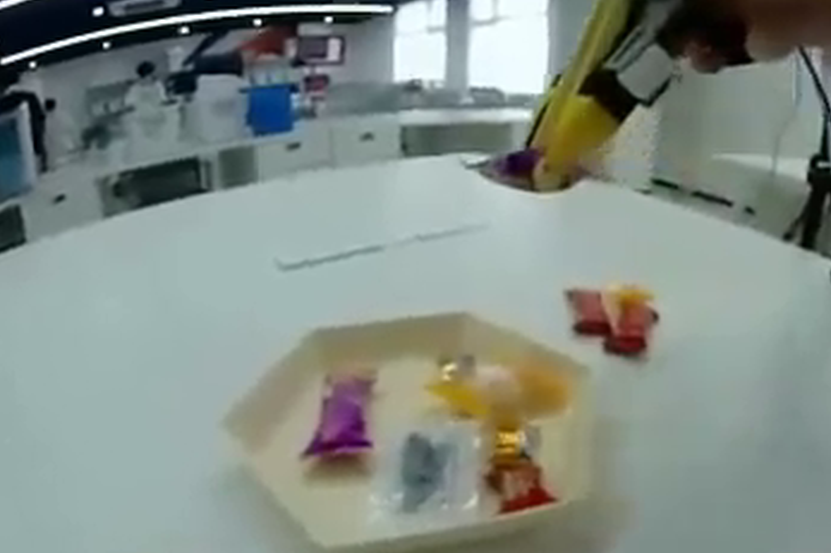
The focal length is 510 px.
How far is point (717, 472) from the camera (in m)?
0.272
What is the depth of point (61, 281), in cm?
54.6
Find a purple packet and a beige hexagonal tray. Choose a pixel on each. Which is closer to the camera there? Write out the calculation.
Purple packet: pixel (343, 408), depth ≈ 28.6 cm
Beige hexagonal tray: pixel (334, 499), depth ≈ 24.7 cm
Compare the depths: 24.7 < 28.6
Answer: beige hexagonal tray
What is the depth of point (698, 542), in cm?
22.8
